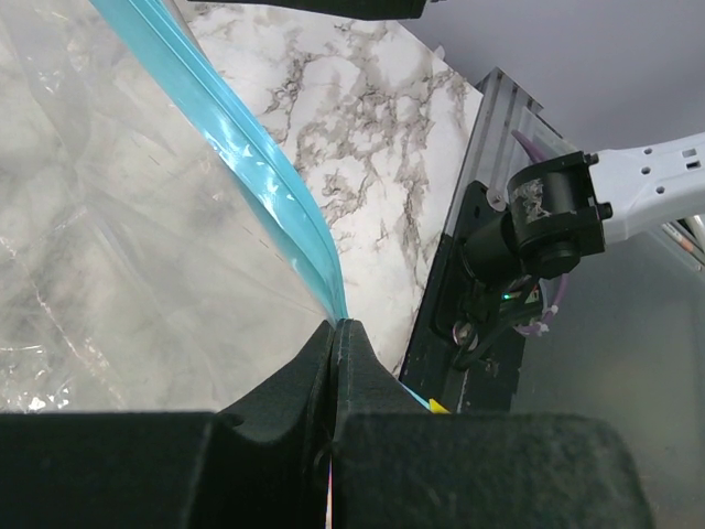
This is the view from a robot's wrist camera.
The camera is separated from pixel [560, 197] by 0.38 m.
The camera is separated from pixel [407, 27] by 0.63 m.
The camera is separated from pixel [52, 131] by 0.33 m.
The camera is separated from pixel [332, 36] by 0.51 m.
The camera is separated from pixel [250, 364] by 0.34 m.
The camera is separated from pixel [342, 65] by 0.50 m.
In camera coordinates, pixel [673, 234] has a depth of 0.76 m.
